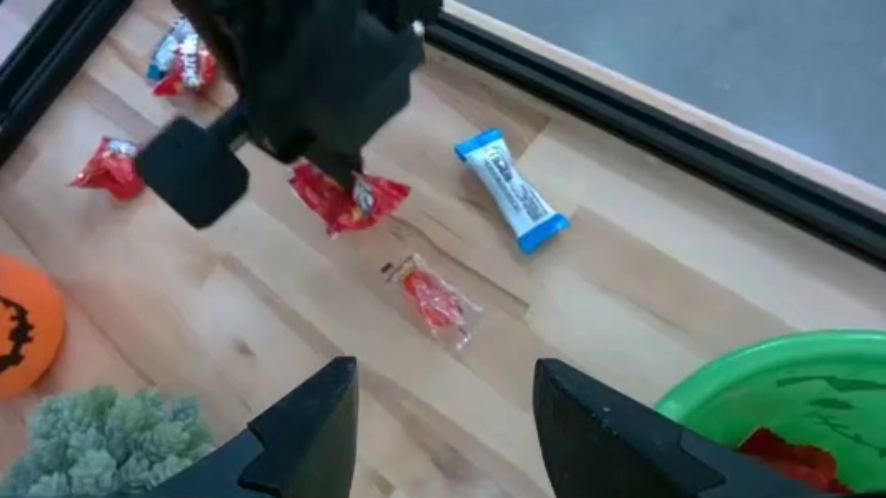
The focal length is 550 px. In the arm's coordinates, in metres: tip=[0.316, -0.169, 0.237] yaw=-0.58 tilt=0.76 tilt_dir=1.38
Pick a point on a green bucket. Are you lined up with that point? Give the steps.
Green bucket: pixel (841, 388)
Spot straight below the gripper: (564, 451)
Gap right in the image ≈ 0.115 m
Gap up in the image ≈ 0.017 m
Image right, in the arm's axes = (cos(yaw), sin(yaw)) = (cos(-0.58), sin(-0.58)) = (0.836, -0.548)
Image up, in the arm's axes = (-sin(yaw), cos(yaw)) = (0.548, 0.836)
Move = gap right × image right + gap up × image up = 0.115 × (0.836, -0.548) + 0.017 × (0.548, 0.836) = (0.105, -0.049) m
Target = tip + move = (0.316, -0.169) + (0.105, -0.049) = (0.421, -0.218) m
Distance to move = √(0.105² + (-0.049)²) = 0.116 m
Lined up (within 0.02 m)? 0.116 ≥ 0.02, so no
